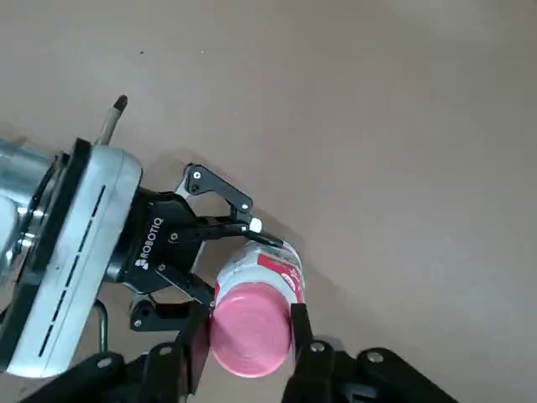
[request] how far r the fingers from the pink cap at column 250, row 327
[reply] 2.0 centimeters.
